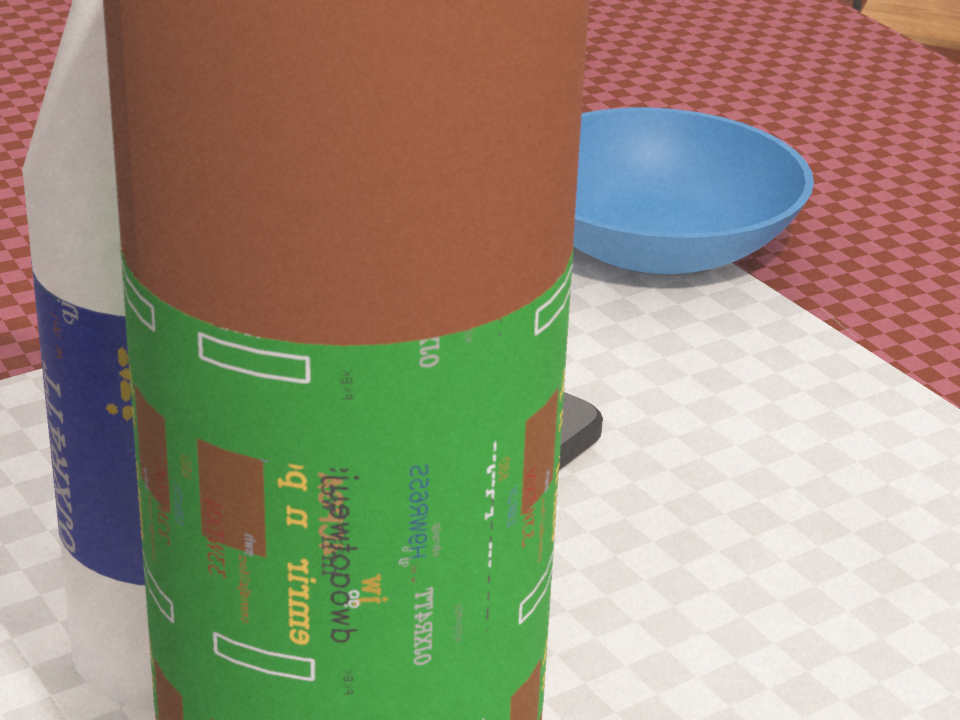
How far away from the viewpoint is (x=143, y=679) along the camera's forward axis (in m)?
0.475

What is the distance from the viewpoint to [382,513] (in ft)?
1.163

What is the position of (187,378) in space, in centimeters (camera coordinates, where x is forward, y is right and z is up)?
(35.0, -5.4, -0.3)

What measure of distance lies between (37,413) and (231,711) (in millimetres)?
234

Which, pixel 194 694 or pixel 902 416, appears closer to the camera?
pixel 194 694

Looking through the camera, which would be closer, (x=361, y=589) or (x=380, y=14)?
(x=380, y=14)

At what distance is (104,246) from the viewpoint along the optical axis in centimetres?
41.3

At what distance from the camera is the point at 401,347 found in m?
0.337

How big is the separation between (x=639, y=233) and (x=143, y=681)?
254mm

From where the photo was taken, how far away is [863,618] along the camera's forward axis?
20.54 inches

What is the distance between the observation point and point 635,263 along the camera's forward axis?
666mm

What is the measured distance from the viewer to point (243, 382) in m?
0.343

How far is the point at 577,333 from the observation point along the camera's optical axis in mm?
649

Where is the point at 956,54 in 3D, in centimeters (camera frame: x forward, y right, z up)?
(289.1, 72.3, 46.4)

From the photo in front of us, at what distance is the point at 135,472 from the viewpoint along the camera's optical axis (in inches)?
17.41

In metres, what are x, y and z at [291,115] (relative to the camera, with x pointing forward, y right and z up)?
(0.313, -0.031, 0.040)

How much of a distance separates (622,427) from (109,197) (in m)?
0.235

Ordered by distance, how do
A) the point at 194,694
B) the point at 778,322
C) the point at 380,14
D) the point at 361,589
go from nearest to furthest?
the point at 380,14
the point at 361,589
the point at 194,694
the point at 778,322

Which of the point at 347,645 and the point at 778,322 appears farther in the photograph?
the point at 778,322

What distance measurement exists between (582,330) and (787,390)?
0.244 feet

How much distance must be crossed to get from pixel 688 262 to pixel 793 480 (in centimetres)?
11.2

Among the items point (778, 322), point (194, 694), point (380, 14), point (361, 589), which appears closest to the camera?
point (380, 14)
